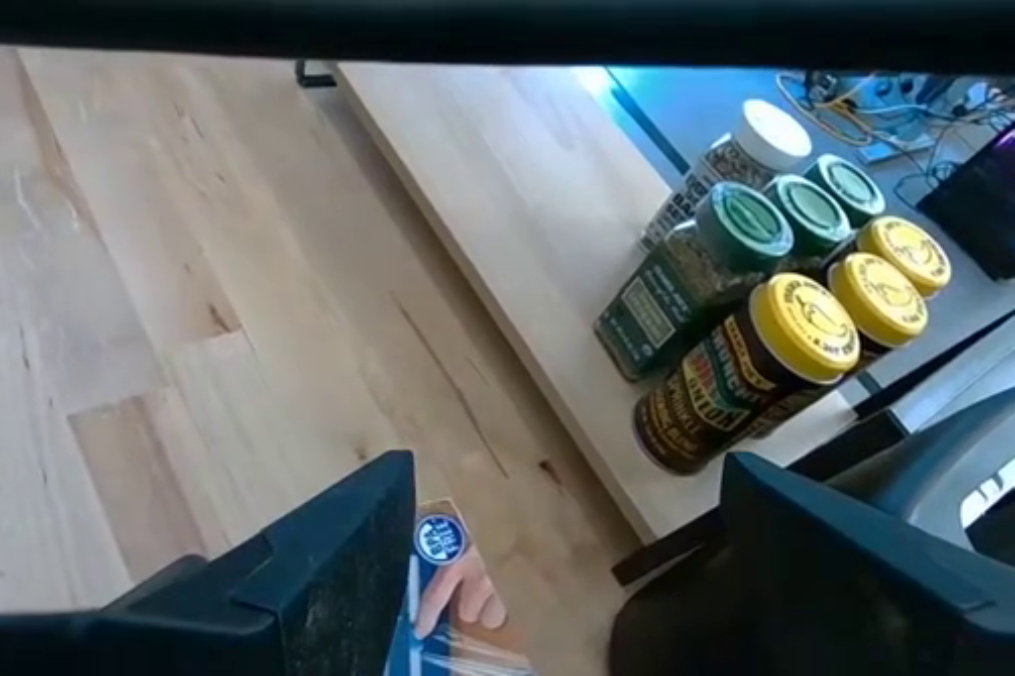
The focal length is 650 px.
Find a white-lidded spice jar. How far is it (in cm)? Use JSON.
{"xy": [755, 152], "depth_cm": 35.0}
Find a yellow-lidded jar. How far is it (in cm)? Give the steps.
Position in the image: (890, 239)
Edges: (870, 225), (949, 281)
Size in the image = sqrt((949 - 870)^2 + (281 - 225)^2) = 97 px
Real size ≈ 4.9 cm
Distance = focal length * real size / size in the image = 650 * 4.9 / 97 = 32.8 cm
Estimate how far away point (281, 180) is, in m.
0.41
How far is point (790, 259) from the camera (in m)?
0.31
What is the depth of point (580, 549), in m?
0.35
